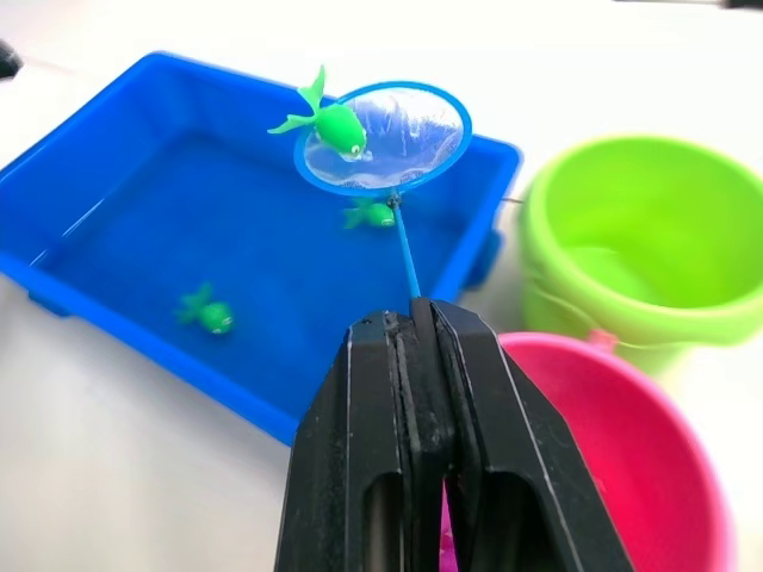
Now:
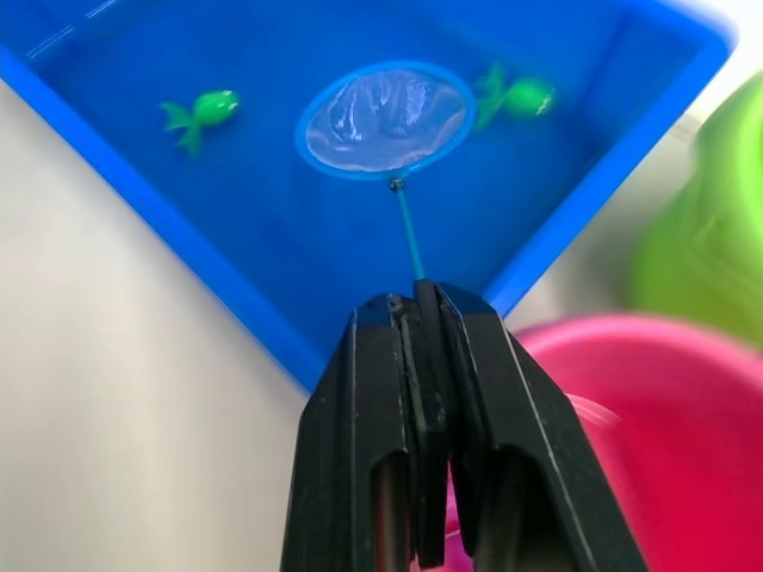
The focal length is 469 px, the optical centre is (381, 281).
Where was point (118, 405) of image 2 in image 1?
[153, 525]
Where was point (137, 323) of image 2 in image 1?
[156, 450]
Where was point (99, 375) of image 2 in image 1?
[130, 505]
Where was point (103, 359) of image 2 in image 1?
[131, 489]
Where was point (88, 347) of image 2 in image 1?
[115, 483]
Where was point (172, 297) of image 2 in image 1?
[182, 419]
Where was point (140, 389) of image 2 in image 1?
[170, 505]
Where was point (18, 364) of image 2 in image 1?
[50, 518]
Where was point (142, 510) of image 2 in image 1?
out of view
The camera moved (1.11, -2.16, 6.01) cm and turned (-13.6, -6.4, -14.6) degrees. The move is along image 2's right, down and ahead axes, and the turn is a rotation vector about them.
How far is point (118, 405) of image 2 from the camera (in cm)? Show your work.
Match in image 1: (153, 525)
Lens distortion: small
Without the rotation = (153, 525) rotated by (13.6, 6.4, 14.6) degrees = (194, 340)
Parallax in x = 194 - 118 = 76 px
Pixels from centre = 194 - 381 = -187 px
Depth = (focal length * move right - pixels from centre * move ahead) / parallax = (469 * 1.11 - (-187) * 6.01) / 76 = (520.59 - (-1123.87)) / 76 = 1644.46 / 76 = 21.6 cm
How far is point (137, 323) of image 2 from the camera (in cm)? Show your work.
Match in image 1: (156, 450)
Lens distortion: small
Without the rotation = (156, 450) rotated by (13.6, 6.4, 14.6) degrees = (206, 279)
Parallax in x = 206 - 137 = 69 px
Pixels from centre = 206 - 381 = -175 px
Depth = (focal length * move right - pixels from centre * move ahead) / parallax = (469 * 1.11 - (-175) * 6.01) / 69 = (520.59 - (-1051.75)) / 69 = 1572.34 / 69 = 22.8 cm
